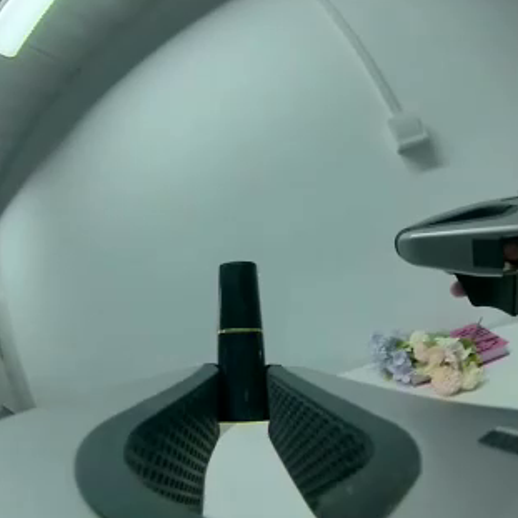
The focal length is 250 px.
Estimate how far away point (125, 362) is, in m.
1.046
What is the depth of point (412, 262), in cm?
16.9
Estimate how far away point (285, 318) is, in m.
0.725
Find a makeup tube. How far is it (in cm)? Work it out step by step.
Position in the image: (239, 320)
Opposite edges: (235, 261), (245, 419)
Apparent size = sqrt((245 - 235)^2 + (419 - 261)^2) = 158 px
Real size ≈ 7.2 cm
Depth = focal length * real size / apparent size = 250 * 7.2 / 158 = 11.4 cm
